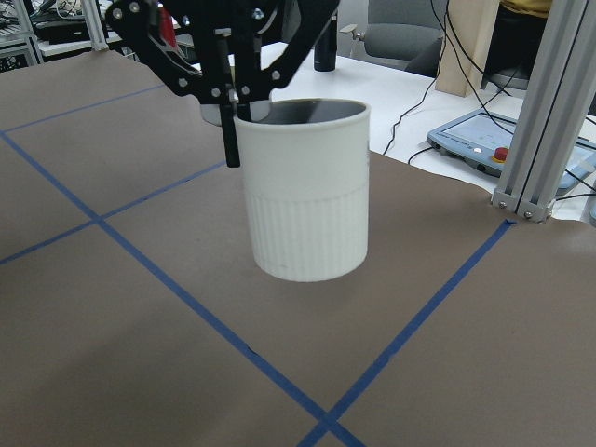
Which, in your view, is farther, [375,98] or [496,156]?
[375,98]

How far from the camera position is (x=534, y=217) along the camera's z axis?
0.539 meters

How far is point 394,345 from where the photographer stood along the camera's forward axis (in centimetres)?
39.9

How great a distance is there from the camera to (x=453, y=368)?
1.243ft

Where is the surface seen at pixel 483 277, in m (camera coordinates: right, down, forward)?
(0.200, 0.061, 0.468)

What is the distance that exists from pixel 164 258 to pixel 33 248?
16.9 cm

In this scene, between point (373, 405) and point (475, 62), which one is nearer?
point (373, 405)

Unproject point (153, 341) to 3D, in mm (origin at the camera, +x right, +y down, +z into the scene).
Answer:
(-138, 113, 407)

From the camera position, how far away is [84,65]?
3.705 feet

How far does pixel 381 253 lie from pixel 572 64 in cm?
27.9

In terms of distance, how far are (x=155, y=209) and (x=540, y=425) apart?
49.3cm

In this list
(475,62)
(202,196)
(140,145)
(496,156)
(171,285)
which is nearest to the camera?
(171,285)

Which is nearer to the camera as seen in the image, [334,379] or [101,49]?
[334,379]

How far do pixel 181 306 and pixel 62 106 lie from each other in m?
0.676

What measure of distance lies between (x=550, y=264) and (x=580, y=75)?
7.98 inches

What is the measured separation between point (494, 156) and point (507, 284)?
0.442 metres

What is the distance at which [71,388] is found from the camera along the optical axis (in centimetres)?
36.7

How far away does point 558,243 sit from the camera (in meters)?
0.511

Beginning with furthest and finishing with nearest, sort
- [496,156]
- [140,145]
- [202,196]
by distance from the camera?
[496,156], [140,145], [202,196]

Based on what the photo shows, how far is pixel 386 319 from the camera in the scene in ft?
1.391

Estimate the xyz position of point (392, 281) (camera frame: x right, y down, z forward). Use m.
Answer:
(0.101, 0.065, 0.467)

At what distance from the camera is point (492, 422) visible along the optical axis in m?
0.339

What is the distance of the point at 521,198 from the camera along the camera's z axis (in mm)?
539
